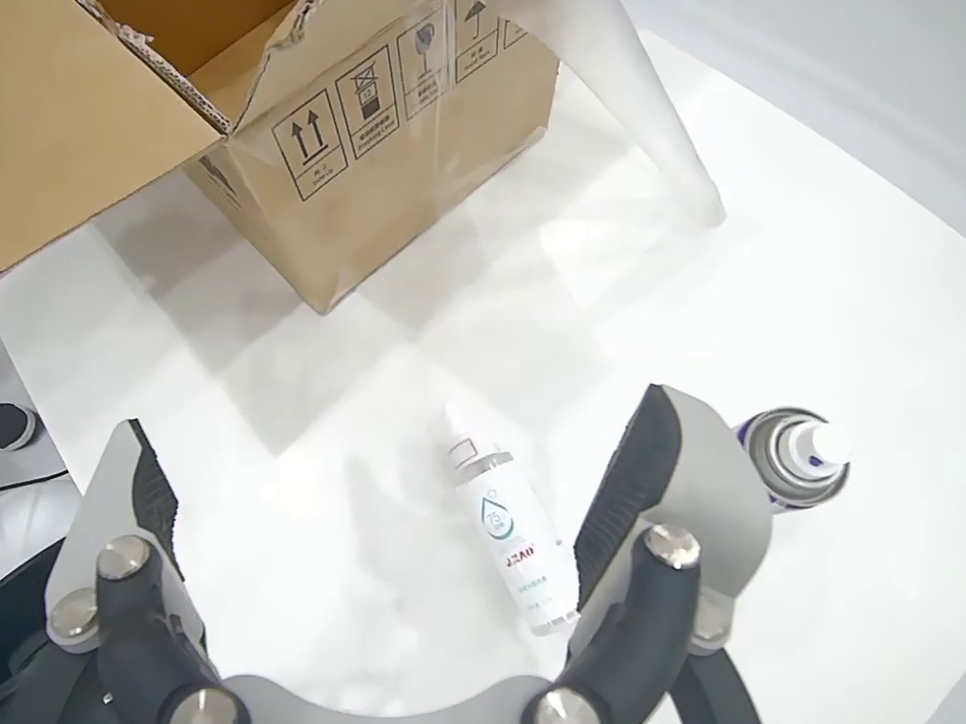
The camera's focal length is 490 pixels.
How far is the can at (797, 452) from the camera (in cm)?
19.3
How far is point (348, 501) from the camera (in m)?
0.314
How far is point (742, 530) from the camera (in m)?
0.081
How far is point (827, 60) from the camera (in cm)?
105.9
